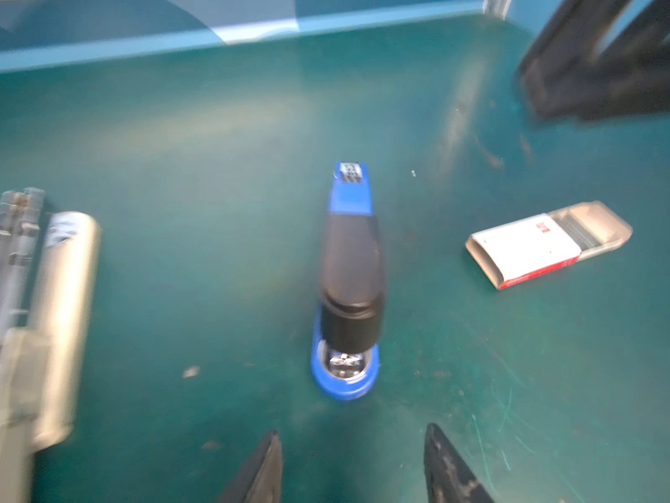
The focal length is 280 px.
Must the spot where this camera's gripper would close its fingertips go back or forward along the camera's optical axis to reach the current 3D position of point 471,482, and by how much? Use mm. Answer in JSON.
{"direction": "back", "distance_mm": 26}

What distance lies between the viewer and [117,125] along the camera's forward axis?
0.977 ft

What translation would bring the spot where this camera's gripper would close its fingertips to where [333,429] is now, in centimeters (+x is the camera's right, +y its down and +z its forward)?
(-0.5, 2.5, 4.6)

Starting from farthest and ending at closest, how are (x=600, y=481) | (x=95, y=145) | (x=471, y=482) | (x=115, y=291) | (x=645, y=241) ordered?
(x=95, y=145) > (x=645, y=241) > (x=115, y=291) > (x=600, y=481) > (x=471, y=482)

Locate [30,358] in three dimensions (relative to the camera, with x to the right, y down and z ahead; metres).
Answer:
(-0.149, 0.049, 0.143)

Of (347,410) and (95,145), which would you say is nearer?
(347,410)

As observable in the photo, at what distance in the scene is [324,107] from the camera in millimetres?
328

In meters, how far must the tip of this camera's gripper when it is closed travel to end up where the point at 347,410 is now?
0.054

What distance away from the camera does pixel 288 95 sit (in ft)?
1.123

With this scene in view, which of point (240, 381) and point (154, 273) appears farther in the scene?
point (154, 273)

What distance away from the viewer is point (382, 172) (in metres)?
0.260

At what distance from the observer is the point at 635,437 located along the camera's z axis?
13.1 centimetres

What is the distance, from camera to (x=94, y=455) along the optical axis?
13.0 centimetres

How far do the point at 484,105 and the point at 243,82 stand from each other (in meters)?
0.290

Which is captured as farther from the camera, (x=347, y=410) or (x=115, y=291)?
(x=115, y=291)

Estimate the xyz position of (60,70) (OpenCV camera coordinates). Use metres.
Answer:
(-0.322, -0.198, 0.369)

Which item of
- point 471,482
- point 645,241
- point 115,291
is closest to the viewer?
point 471,482

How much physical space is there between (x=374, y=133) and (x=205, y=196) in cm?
17.3

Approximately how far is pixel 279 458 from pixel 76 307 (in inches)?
6.13

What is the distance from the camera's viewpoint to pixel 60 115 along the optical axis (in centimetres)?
30.6

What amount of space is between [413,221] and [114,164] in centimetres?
26.0

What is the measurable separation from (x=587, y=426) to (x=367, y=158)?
23.9 centimetres

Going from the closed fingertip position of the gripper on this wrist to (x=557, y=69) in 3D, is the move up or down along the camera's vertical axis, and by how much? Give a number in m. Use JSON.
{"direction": "up", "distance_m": 0.098}

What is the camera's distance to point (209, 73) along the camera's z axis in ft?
1.225

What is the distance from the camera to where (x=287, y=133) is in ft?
0.968

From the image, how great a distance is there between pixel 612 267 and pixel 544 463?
0.153m

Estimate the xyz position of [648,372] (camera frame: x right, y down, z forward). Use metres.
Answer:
(0.186, 0.066, 0.152)
